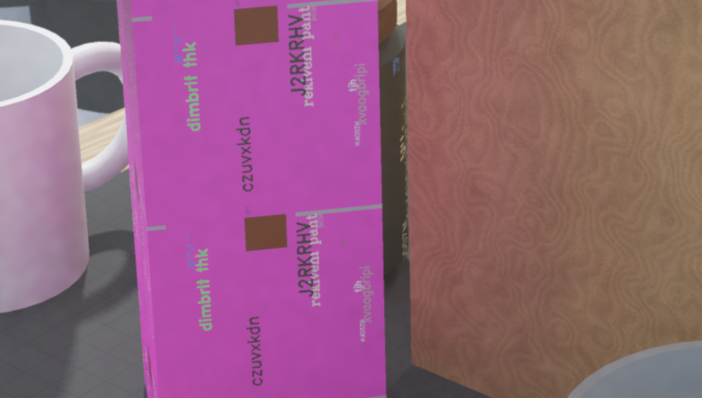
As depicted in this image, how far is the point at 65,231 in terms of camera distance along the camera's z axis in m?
0.872

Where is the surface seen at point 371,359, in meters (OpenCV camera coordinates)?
(0.006, 0.046, 0.747)

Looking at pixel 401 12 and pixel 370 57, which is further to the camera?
pixel 401 12

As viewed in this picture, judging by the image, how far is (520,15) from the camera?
746 mm

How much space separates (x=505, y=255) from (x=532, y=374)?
0.129ft

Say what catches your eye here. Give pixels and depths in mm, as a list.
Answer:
- mug (46, 162): 854 mm

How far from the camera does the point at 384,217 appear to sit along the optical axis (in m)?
0.861

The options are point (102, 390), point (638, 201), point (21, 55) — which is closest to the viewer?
point (638, 201)

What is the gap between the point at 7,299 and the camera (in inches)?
34.09

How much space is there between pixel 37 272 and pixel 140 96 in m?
0.184

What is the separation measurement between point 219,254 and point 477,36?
103 mm

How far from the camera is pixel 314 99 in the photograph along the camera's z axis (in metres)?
0.706

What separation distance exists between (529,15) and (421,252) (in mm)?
100

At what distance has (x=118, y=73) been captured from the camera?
90.1 cm

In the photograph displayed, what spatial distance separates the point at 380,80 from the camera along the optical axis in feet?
2.746

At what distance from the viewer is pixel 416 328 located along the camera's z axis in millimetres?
826

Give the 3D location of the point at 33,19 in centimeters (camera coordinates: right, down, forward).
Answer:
(-29.5, -16.7, 243.1)

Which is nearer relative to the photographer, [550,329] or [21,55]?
[550,329]
